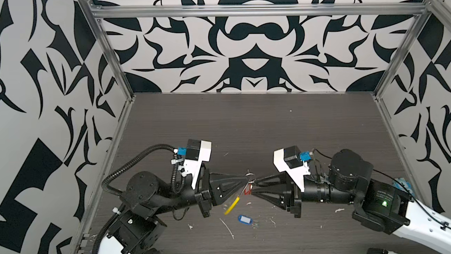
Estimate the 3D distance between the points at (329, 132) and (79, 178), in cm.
97.1
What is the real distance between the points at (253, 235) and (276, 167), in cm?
45.2
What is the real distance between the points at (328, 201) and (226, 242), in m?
0.435
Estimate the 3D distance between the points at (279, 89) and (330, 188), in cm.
80.6
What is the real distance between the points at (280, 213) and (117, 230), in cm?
53.7
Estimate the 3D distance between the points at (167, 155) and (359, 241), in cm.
68.1
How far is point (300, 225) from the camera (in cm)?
85.8
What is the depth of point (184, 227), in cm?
85.1
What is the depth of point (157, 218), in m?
0.534
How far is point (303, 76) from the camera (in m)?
1.216
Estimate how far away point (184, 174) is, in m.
0.508
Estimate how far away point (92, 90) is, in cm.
99.8
